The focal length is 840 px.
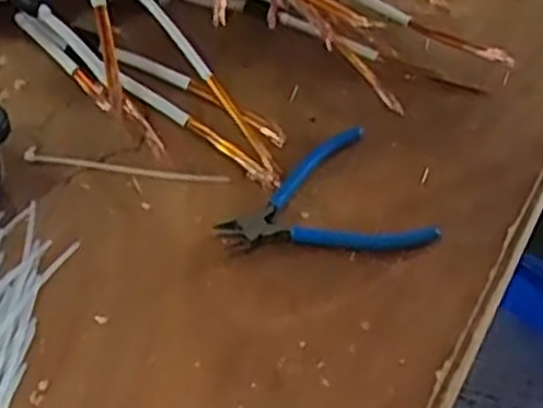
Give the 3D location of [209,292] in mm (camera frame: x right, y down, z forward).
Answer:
(-40, 57, 550)

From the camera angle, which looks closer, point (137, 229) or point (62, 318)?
point (62, 318)

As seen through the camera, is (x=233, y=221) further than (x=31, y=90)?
No

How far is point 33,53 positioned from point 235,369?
0.321 metres

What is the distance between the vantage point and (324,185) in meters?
0.622

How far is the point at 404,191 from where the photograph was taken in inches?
23.98

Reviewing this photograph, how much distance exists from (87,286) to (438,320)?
22.9 centimetres

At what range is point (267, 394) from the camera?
50.8 centimetres

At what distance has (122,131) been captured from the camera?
626 millimetres

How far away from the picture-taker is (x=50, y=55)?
2.185 feet

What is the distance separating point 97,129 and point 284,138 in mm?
138

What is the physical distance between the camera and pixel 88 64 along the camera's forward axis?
0.624m

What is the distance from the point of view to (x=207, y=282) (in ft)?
1.827

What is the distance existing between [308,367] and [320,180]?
16.4 cm

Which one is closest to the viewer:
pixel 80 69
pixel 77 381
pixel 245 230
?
pixel 77 381

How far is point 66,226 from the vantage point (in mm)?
577

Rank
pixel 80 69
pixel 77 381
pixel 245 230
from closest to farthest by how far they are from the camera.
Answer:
pixel 77 381, pixel 245 230, pixel 80 69

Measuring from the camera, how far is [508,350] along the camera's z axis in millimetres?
1326

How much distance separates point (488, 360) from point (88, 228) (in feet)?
2.991

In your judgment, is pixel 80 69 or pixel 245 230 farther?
pixel 80 69

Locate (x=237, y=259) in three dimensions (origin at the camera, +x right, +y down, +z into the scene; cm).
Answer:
(-2.3, 3.7, 56.6)

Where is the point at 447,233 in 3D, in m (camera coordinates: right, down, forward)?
(0.123, 0.020, 0.586)

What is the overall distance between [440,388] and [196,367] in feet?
0.497
